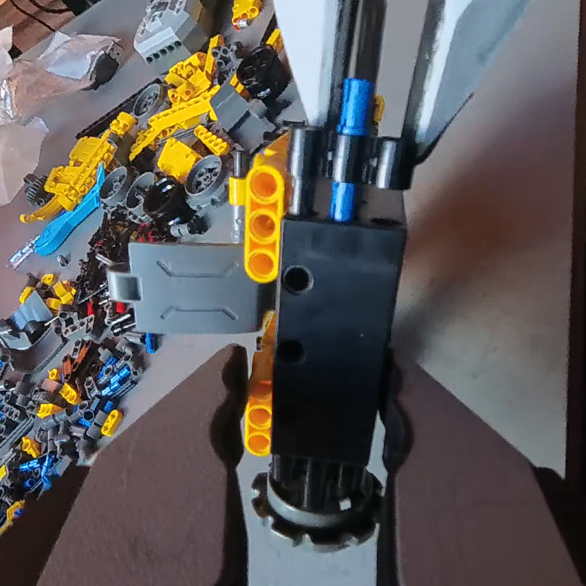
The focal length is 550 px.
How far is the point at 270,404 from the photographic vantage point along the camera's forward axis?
12.7 cm

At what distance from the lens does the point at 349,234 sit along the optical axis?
4.33 inches

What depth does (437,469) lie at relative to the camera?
3.43 inches

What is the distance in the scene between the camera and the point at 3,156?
559 mm

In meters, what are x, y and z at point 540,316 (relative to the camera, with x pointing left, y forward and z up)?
(-0.095, 0.211, -0.011)

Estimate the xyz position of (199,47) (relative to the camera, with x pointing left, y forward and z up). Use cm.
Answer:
(7.2, 49.3, 18.6)

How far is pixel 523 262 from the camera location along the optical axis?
0.228m

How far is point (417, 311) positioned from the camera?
0.244m

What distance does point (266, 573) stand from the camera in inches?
8.39

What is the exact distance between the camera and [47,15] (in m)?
1.306

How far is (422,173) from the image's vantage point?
0.289m

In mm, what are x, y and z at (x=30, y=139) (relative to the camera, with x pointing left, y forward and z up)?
(247, 578, 136)
